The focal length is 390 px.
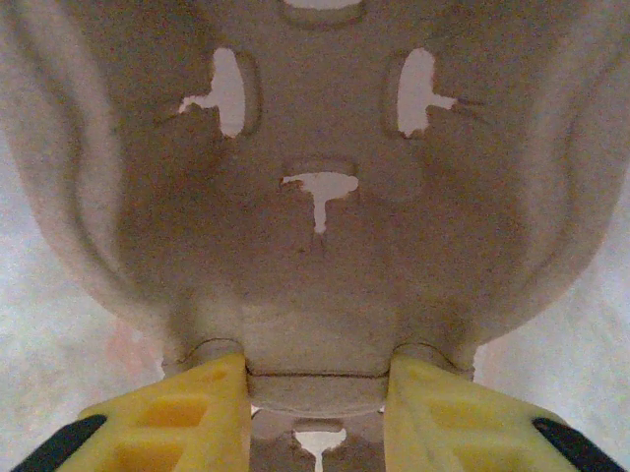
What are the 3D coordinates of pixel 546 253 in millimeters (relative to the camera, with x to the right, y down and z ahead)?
(51, 4, 84)

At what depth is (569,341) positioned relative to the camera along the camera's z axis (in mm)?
199

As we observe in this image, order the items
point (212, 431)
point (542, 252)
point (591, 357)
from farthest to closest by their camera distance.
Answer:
point (591, 357) → point (542, 252) → point (212, 431)

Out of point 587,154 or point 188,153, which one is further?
point 188,153

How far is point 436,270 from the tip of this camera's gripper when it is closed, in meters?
0.04

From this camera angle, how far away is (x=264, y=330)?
0.288ft

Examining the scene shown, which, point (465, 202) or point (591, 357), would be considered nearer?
point (465, 202)

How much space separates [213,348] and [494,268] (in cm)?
7.0

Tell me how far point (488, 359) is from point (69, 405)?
0.842 feet

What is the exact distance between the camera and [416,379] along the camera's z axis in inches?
3.06

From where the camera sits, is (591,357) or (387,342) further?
(591,357)

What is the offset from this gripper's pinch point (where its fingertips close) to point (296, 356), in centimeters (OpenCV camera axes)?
(-0.5, -0.6, -0.6)

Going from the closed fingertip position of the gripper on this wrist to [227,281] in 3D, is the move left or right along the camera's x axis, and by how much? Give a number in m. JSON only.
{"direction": "left", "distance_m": 0.022}

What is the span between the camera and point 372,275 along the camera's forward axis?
94 mm

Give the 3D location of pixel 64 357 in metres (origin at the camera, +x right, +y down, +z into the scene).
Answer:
(-0.145, 0.071, 0.224)

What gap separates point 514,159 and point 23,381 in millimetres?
291

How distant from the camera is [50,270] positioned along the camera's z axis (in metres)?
0.20

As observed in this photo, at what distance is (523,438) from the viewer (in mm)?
58

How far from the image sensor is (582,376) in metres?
0.21

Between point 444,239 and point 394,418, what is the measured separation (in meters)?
0.04

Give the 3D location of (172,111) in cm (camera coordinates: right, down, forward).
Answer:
(-3.3, -2.9, 9.1)

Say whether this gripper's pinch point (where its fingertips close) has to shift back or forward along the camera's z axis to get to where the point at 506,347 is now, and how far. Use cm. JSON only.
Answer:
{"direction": "forward", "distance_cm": 10.9}

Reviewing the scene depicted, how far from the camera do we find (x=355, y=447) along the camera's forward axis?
0.11 meters

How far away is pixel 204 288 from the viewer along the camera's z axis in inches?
3.72

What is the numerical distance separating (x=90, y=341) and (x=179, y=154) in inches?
6.76

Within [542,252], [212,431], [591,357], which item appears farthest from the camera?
[591,357]

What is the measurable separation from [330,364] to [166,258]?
46mm
